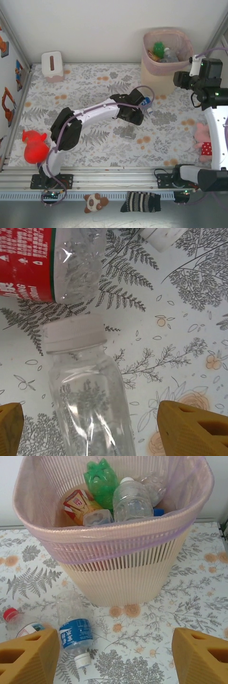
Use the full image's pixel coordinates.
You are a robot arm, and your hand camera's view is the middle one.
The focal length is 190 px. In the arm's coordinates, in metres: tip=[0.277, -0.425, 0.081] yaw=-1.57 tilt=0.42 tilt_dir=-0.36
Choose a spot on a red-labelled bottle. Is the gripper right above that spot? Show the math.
Red-labelled bottle: at (11, 263)
Spot straight below the gripper: (78, 379)
Gap right in the picture: about -0.035 m
Gap up in the picture: about 0.072 m
Picture right, in the arm's axes = (cos(yaw), sin(yaw)) = (cos(-1.57), sin(-1.57)) = (0.001, -1.000)
Picture up, in the arm's axes = (-sin(yaw), cos(yaw)) = (1.000, 0.001)
Move = gap right * picture right + gap up * picture up = -0.035 * (0.001, -1.000) + 0.072 * (1.000, 0.001) = (0.072, 0.035) m
Goal = tip + move = (0.277, -0.425) + (0.072, 0.035) = (0.349, -0.390) m
Length of the move = sqrt(0.072^2 + 0.035^2) = 0.080 m
Lined up (within 0.02 m)? 0.080 >= 0.02, so no
